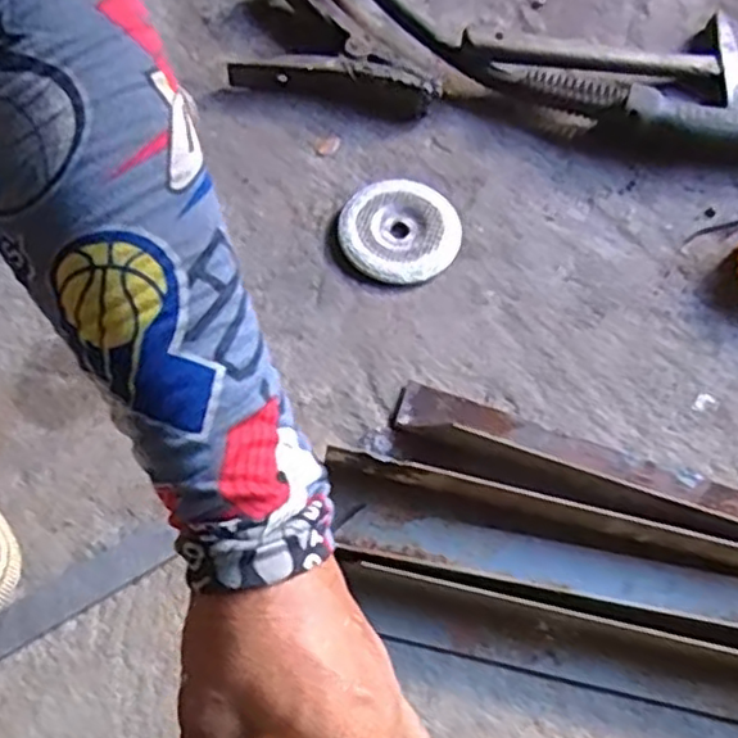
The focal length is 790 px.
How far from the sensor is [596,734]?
1.583ft

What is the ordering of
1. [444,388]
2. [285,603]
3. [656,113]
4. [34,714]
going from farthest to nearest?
1. [656,113]
2. [444,388]
3. [34,714]
4. [285,603]

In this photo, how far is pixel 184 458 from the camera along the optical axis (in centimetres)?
26.1

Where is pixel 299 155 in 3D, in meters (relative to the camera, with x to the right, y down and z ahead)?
(-0.057, -0.171, 0.656)

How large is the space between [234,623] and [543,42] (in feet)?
1.868

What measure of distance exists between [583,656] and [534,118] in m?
0.426

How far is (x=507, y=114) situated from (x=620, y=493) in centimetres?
33.8

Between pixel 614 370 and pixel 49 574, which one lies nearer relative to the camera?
pixel 49 574

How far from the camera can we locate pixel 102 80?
0.245m

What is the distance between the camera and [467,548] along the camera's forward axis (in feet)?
1.709

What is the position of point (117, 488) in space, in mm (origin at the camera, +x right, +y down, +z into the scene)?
(-172, 82, 523)

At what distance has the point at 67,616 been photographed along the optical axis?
48.4cm

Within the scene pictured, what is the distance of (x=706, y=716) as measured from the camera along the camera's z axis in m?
0.491

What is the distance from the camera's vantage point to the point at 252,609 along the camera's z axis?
26.1 centimetres

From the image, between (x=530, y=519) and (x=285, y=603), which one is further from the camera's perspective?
(x=530, y=519)

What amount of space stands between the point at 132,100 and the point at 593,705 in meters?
0.439

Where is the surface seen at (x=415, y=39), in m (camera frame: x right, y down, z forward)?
(0.038, -0.277, 0.701)

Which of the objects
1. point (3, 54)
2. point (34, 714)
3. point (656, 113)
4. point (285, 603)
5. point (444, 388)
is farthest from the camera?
point (656, 113)

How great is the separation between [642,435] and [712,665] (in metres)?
0.161

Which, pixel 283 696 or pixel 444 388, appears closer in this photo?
pixel 283 696

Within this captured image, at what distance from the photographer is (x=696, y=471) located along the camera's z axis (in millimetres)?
559

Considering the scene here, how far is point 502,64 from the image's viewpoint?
66.9 cm

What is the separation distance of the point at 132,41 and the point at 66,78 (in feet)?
0.086
